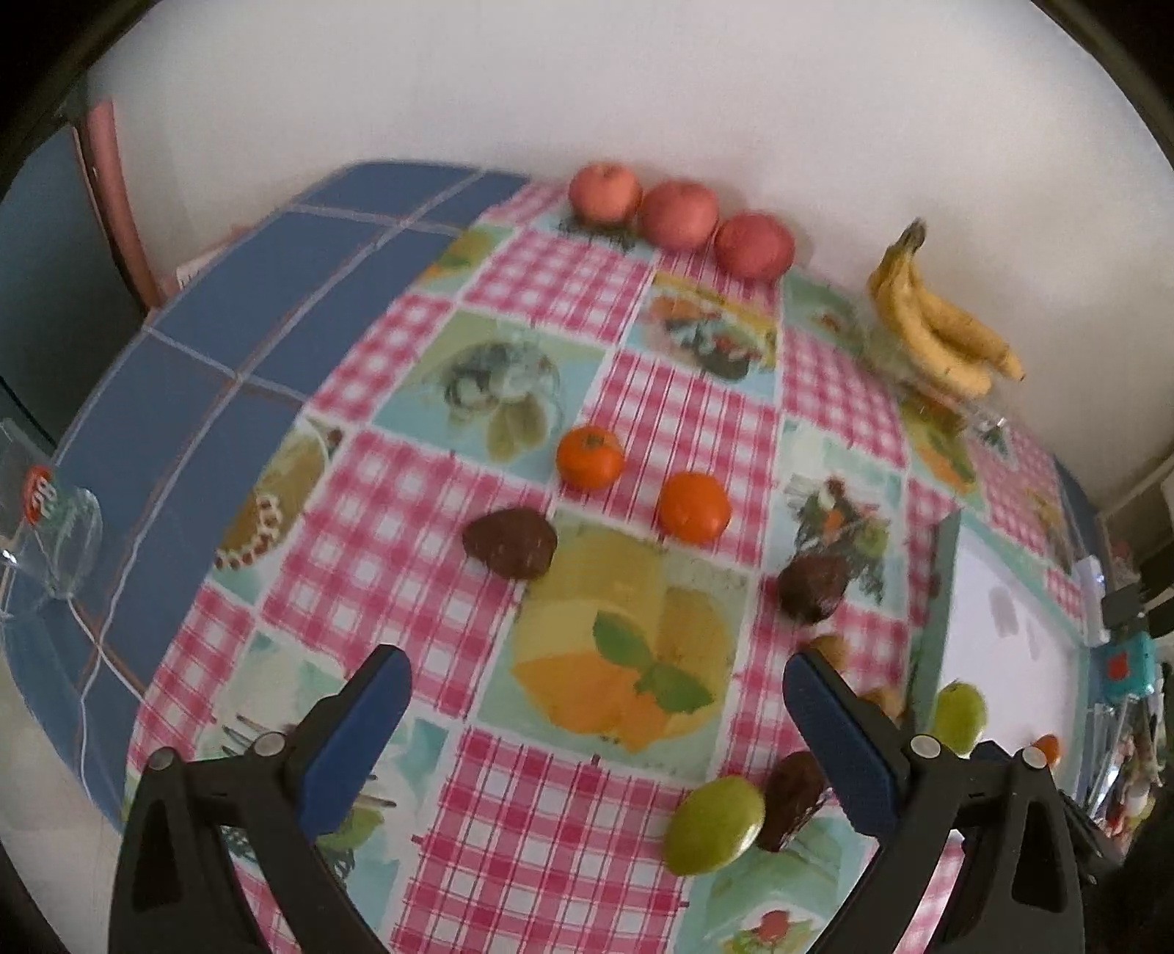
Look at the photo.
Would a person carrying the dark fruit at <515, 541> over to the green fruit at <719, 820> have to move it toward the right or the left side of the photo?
right

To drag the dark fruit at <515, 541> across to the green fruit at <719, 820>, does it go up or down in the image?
down

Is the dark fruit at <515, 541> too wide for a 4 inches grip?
no

